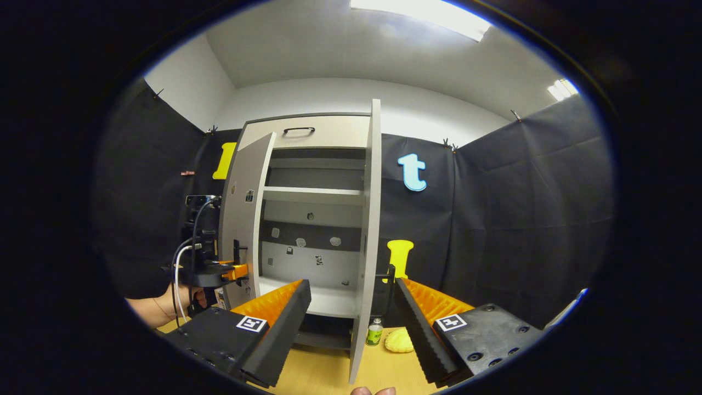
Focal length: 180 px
Question: Work out how much farther the spot at pixel (430,123) lies from the camera than the spot at pixel (441,244) does. I need it in millimetres.
Answer: Around 493 mm, I think.

Question: What is the distance between the camera and the spot at pixel (288,110), in millimetres?
Answer: 1476 mm or so.

Question: Check whether the spot at pixel (316,291) lies at a greater depth than the spot at pixel (311,254). True or false?
Answer: false

Question: Estimate depth: the spot at pixel (483,171). I need it in millimetres.
Answer: About 862 mm.

